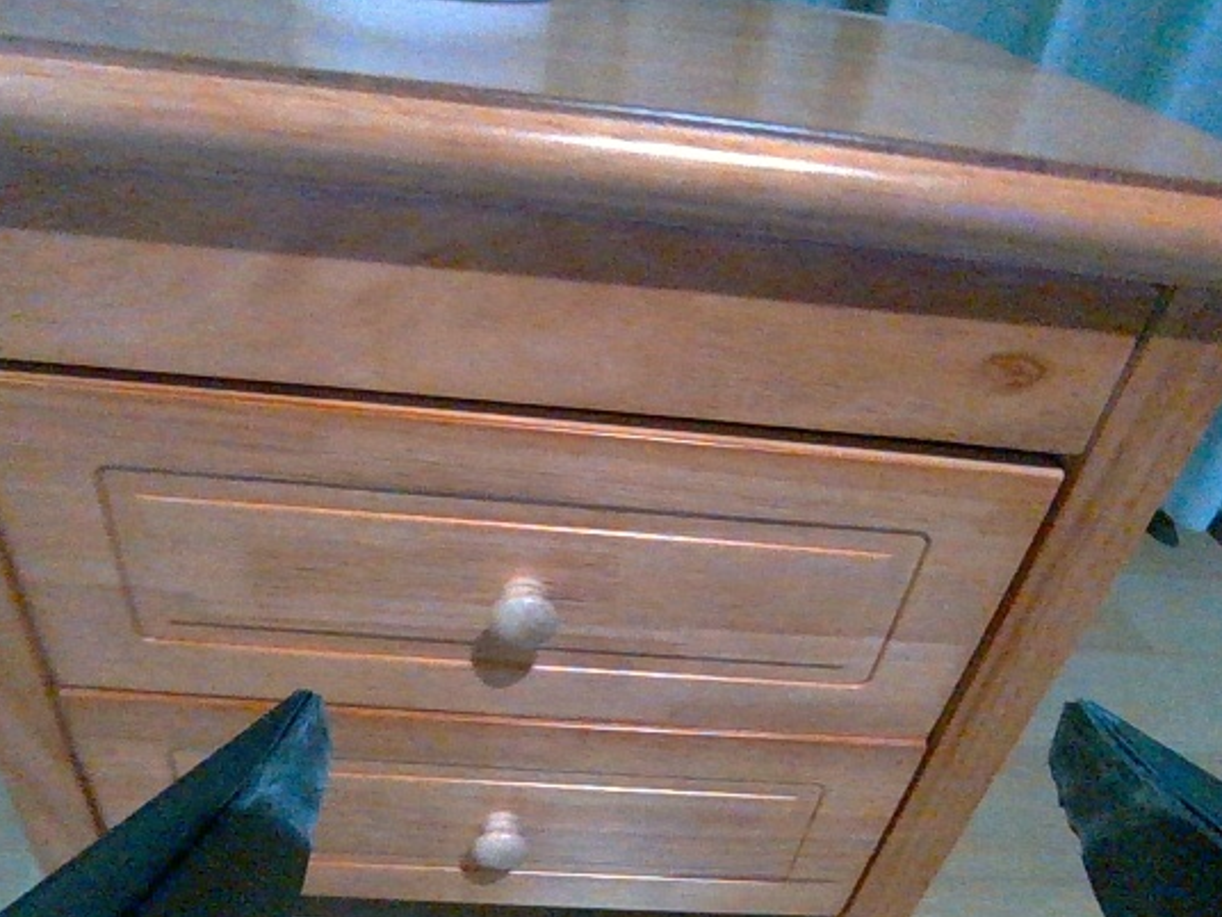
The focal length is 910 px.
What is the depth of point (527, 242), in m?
0.25
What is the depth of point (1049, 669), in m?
0.37
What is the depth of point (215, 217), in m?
0.24
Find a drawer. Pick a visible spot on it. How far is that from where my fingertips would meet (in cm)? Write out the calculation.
Where the fingertips would meet: pixel (687, 731), depth ≈ 10.2 cm
Drawer: pixel (235, 544), depth ≈ 32.1 cm
Forward = object depth − fingertip depth = 32.1 − 10.2 = 21.9 cm
Right of the fingertips ≈ -14.0 cm
Down from the fingertips ≈ -2.0 cm
Straight-line distance = √(forward² + right² + down²) = √(21.9² + (-14.0)² + (-2.0)²) = 26.1 cm
